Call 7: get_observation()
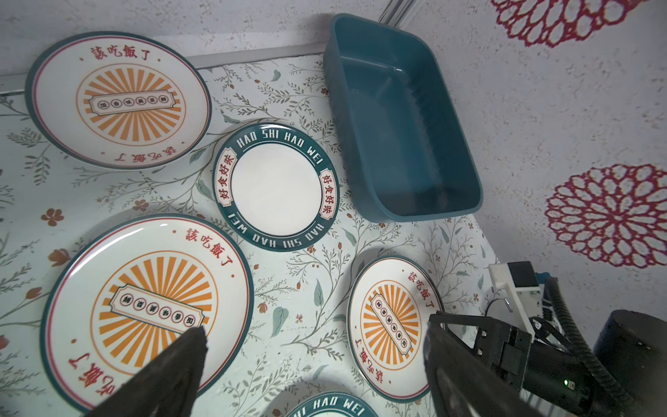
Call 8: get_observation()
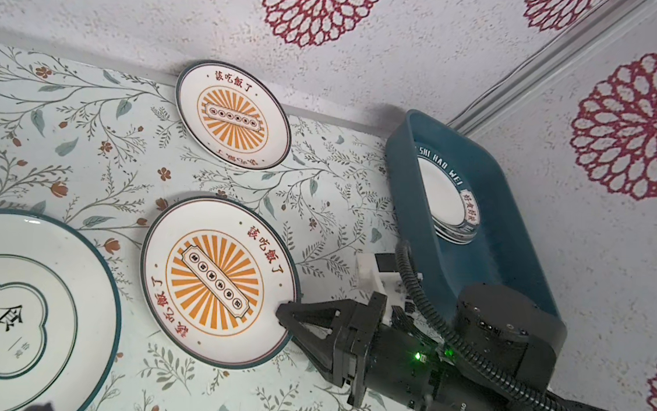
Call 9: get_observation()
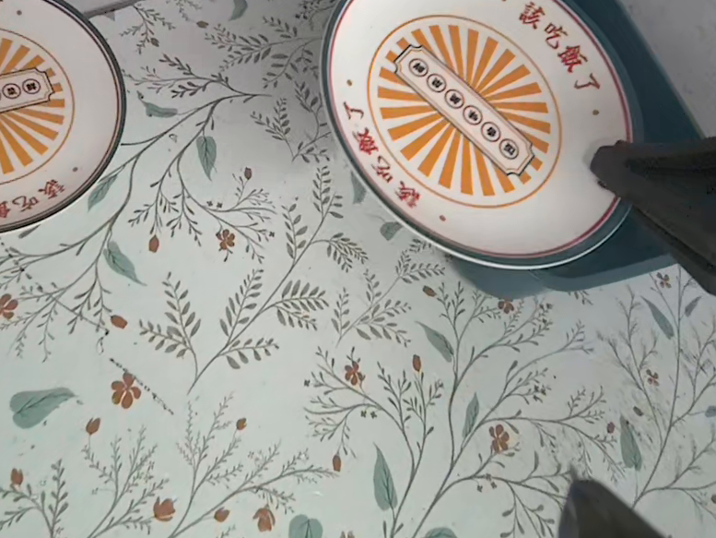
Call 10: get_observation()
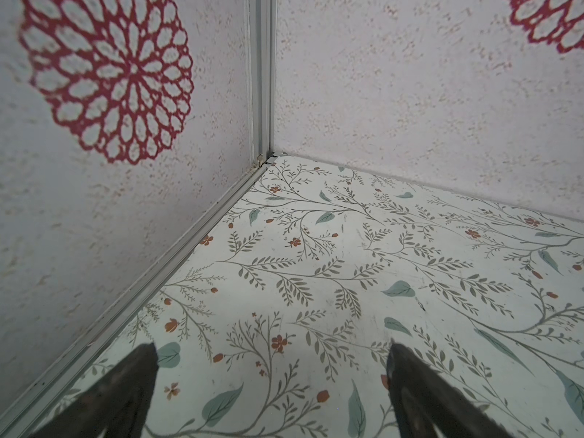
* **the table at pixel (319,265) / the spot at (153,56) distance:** 269 millimeters
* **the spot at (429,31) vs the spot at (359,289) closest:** The spot at (359,289)
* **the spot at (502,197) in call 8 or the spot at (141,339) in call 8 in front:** The spot at (141,339) in call 8
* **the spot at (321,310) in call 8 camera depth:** 410 millimeters
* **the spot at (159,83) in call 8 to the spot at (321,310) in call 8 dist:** 343 millimeters
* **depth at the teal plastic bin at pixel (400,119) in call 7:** 484 millimeters
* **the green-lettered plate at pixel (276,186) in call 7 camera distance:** 342 millimeters
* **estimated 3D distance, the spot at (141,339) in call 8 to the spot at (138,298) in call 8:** 36 millimeters
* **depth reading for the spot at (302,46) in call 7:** 467 millimeters
